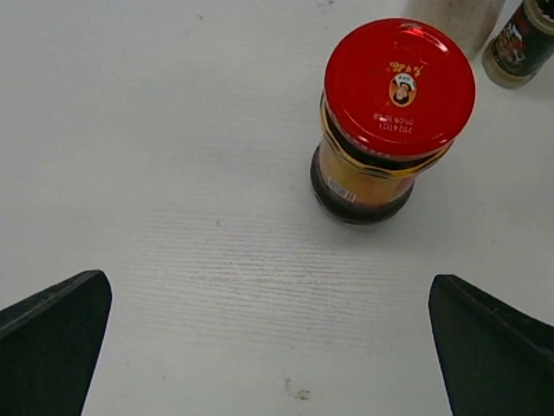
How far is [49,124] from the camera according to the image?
0.369m

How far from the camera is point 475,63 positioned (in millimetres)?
381

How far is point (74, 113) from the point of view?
371mm

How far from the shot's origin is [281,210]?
1.155 ft

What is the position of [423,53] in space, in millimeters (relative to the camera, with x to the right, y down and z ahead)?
(62, -66, 230)

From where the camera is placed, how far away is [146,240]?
34.7cm

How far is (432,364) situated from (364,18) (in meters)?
0.242

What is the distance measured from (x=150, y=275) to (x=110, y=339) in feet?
0.149

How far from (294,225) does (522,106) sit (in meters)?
0.180

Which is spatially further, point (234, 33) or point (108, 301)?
point (234, 33)

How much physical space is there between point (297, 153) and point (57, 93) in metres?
0.170

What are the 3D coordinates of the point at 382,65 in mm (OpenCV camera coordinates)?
(45, -60, 229)

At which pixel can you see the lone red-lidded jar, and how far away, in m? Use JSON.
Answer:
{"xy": [398, 89], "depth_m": 0.226}

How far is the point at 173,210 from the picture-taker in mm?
353

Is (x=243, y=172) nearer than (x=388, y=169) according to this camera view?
No

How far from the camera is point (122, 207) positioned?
0.353m

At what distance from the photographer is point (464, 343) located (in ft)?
0.399

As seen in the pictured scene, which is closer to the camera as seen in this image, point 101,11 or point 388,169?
point 388,169
